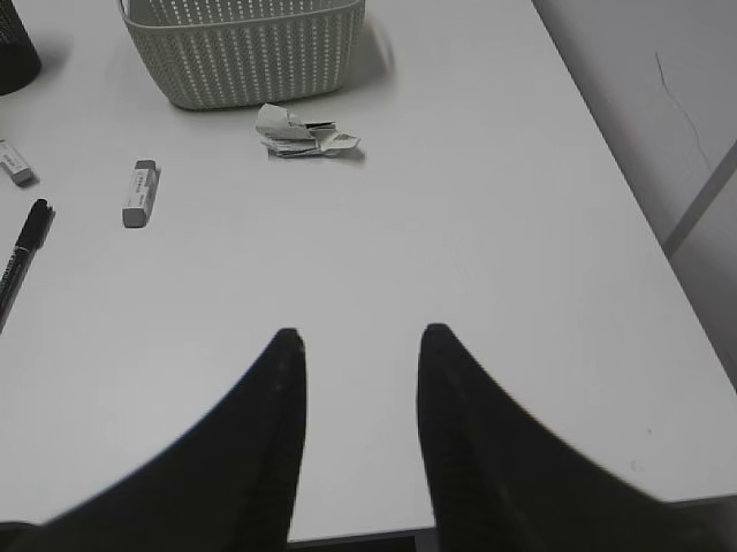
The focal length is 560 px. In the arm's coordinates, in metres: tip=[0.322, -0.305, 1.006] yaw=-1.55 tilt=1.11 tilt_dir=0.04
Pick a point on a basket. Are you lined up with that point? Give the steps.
Basket: at (248, 47)
Spot straight below the gripper: below the picture
Offset right in the picture ≈ -0.095 m
Offset up in the picture ≈ 0.377 m
Picture right, in the arm's axes = (cos(yaw), sin(yaw)) = (cos(-1.55), sin(-1.55)) = (0.021, -1.000)
Picture up, in the arm's axes = (-sin(yaw), cos(yaw)) = (1.000, 0.021)
Move = offset right × picture right + offset up × picture up = -0.095 × (0.021, -1.000) + 0.377 × (1.000, 0.021) = (0.375, 0.103) m
Goal = tip + move = (0.322, -0.305) + (0.375, 0.103) = (0.697, -0.202) m
Distance to move = √(0.375² + 0.103²) = 0.389 m
Lined up (within 0.02 m)? 0.389 ≥ 0.02, so no
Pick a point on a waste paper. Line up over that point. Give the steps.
Waste paper: at (302, 128)
Spot straight below the gripper: below the picture
Offset right in the picture ≈ -0.053 m
Offset up in the picture ≈ 0.328 m
Picture right, in the arm's axes = (cos(yaw), sin(yaw)) = (cos(-1.55), sin(-1.55)) = (0.021, -1.000)
Picture up, in the arm's axes = (-sin(yaw), cos(yaw)) = (1.000, 0.021)
Move = offset right × picture right + offset up × picture up = -0.053 × (0.021, -1.000) + 0.328 × (1.000, 0.021) = (0.327, 0.060) m
Goal = tip + move = (0.322, -0.305) + (0.327, 0.060) = (0.649, -0.245) m
Distance to move = √(0.327² + 0.060²) = 0.332 m
Lined up before the move (within 0.02 m)? 0.332 ≥ 0.02, so no
